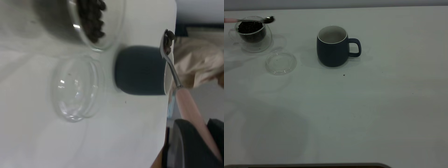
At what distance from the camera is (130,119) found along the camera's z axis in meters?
0.476

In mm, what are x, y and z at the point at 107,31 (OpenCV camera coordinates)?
(-11, -88, 340)

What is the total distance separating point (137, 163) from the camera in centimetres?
55.9

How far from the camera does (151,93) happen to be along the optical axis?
0.358m

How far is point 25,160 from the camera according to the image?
21.9 cm

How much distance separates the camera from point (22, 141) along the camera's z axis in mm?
212

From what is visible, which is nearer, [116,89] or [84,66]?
[84,66]

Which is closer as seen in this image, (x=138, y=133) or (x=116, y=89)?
(x=116, y=89)

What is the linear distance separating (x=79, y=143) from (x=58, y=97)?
87 mm

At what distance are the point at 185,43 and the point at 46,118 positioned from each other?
1015 millimetres

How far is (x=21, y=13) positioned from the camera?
193mm

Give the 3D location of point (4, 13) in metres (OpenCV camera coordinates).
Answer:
(-0.092, -0.061, 0.180)

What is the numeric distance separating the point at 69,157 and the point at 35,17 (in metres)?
0.179

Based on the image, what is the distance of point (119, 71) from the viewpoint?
362 mm

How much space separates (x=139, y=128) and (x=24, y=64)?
0.389m

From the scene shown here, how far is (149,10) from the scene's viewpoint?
51.9cm

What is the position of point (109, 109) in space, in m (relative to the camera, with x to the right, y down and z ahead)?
(-0.008, 0.041, 0.376)

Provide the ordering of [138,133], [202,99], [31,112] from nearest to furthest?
[31,112] < [138,133] < [202,99]

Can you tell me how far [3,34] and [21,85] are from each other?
4.9cm

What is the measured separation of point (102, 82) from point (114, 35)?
8.4 centimetres

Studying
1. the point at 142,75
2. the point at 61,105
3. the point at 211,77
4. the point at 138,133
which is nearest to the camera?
the point at 61,105

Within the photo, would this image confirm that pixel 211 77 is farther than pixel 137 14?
Yes

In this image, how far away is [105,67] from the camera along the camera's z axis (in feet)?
1.137
